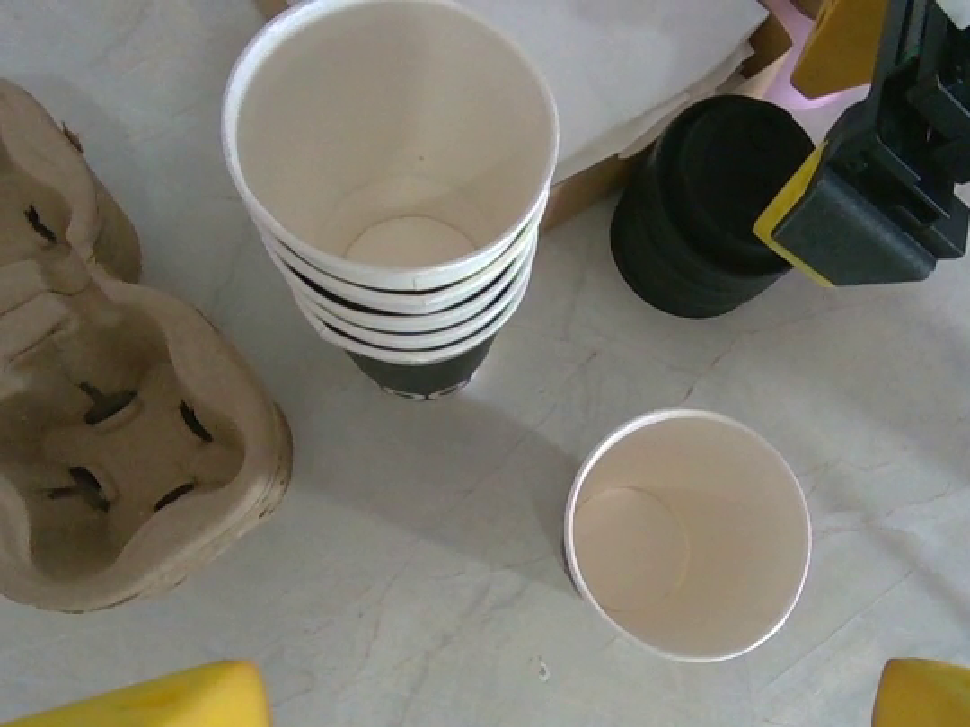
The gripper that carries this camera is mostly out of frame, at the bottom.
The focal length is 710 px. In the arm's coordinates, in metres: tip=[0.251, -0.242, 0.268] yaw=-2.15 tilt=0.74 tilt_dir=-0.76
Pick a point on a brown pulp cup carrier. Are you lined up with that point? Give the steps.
Brown pulp cup carrier: at (126, 413)
Going straight down, the gripper lands at: (481, 650)
Offset right in the picture ≈ -0.150 m
Offset up in the picture ≈ 0.096 m
Picture right, in the arm's axes = (cos(yaw), sin(yaw)) = (cos(-2.15), sin(-2.15)) = (-0.547, -0.837)
Picture up, in the arm's axes = (-sin(yaw), cos(yaw)) = (0.837, -0.547)
Move = offset right * picture right + offset up * picture up = -0.150 * (-0.547, -0.837) + 0.096 * (0.837, -0.547) = (0.162, 0.073) m
New position = tip + move = (0.251, -0.242) + (0.162, 0.073) = (0.413, -0.169) m
Length of the move = sqrt(0.162^2 + 0.073^2) = 0.178 m
Lined up (within 0.02 m)? 0.178 >= 0.02, so no
